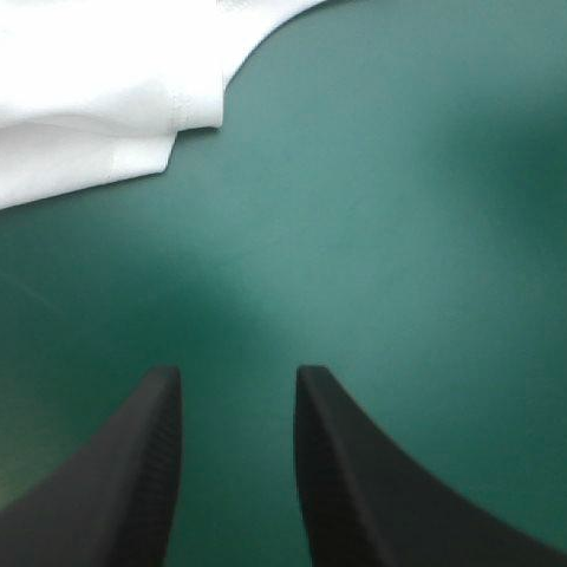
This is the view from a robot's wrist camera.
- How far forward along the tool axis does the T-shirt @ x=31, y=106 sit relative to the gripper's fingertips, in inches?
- Estimated 5.1 in.
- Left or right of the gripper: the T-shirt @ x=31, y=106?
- Looks like left.
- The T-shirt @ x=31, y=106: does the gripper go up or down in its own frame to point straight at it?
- Move the gripper up.
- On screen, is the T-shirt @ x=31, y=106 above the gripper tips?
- Yes.
